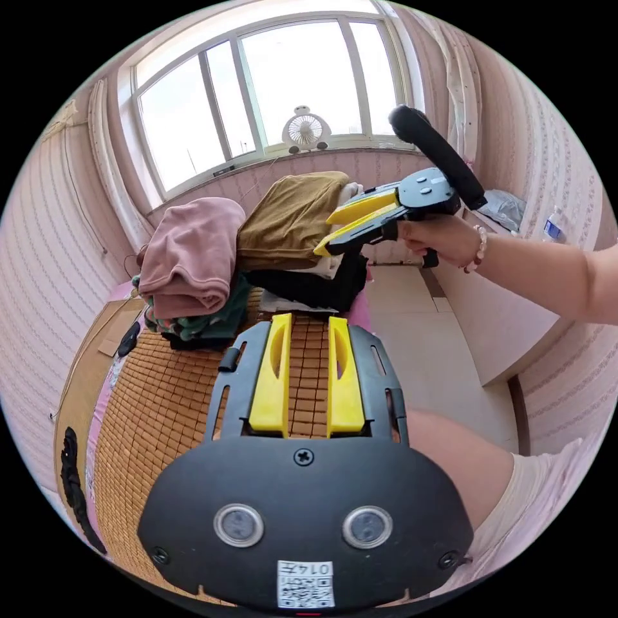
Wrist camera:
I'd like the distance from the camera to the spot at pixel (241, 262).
55.1 centimeters
